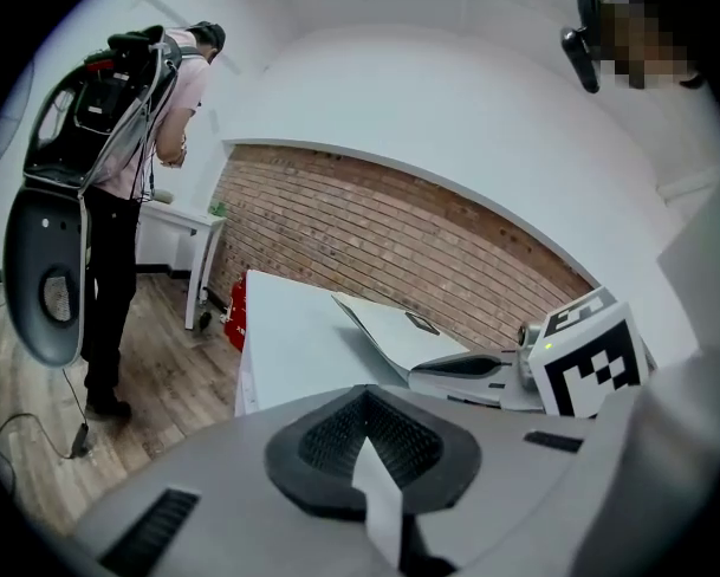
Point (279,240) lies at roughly 1.142 meters from the camera.
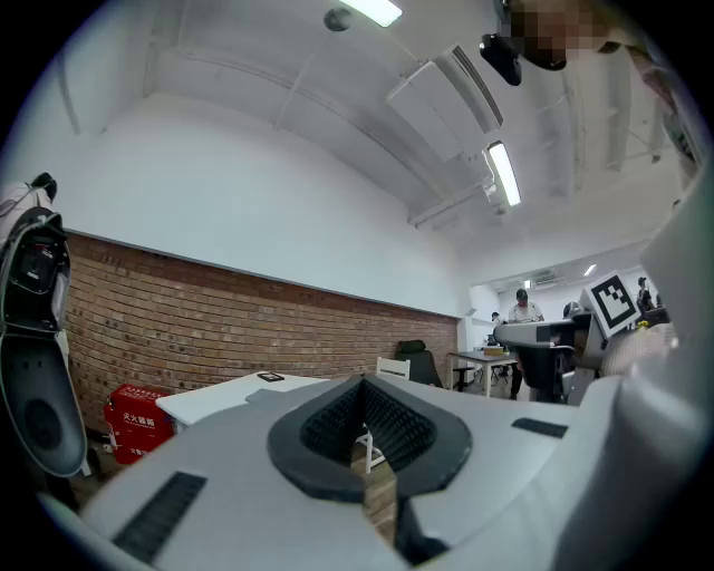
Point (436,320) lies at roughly 2.680 meters from the camera.
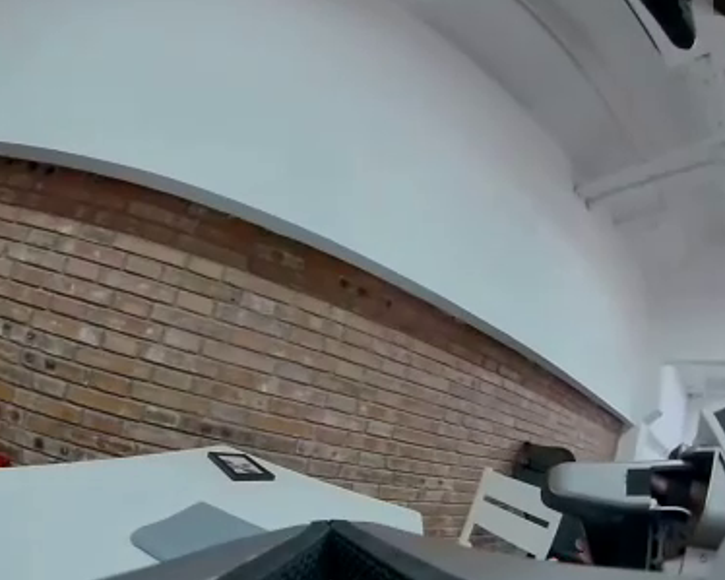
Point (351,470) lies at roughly 0.893 meters from the camera.
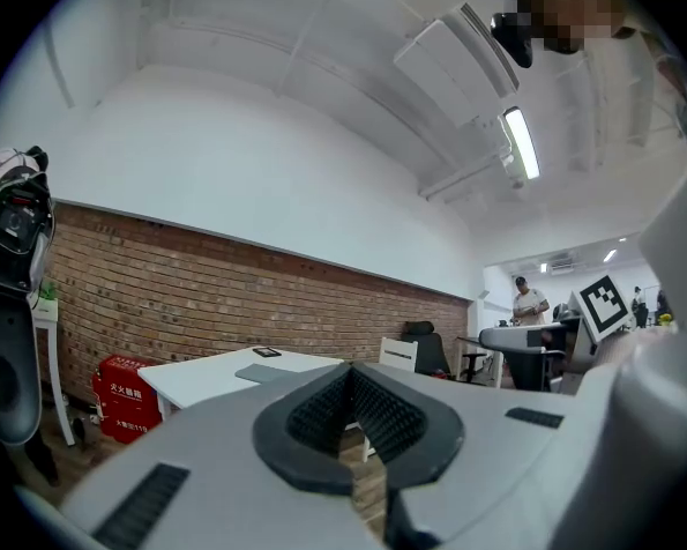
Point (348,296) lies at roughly 1.542 meters from the camera.
